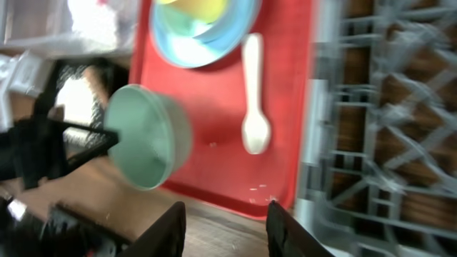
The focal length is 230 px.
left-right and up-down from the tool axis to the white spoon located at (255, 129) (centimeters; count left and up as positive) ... (-4, -5)
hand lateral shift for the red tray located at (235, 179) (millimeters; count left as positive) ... -12
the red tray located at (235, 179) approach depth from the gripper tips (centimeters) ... 19
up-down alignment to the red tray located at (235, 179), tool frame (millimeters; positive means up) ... -124
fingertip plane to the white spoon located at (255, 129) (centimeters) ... 20
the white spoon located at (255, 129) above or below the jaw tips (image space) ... above
